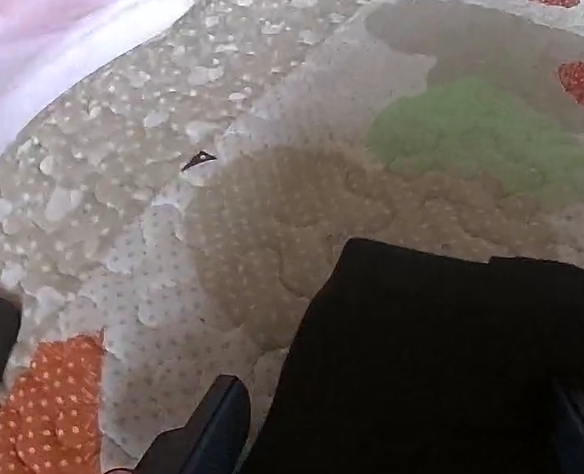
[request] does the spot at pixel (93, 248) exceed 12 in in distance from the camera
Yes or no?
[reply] no
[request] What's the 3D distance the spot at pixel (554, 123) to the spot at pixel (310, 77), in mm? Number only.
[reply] 118
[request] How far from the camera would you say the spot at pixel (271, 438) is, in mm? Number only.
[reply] 115
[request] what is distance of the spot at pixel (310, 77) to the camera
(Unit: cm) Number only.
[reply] 23.2
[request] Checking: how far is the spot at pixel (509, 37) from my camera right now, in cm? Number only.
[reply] 25.1
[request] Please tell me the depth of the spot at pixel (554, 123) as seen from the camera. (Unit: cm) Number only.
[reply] 20.0
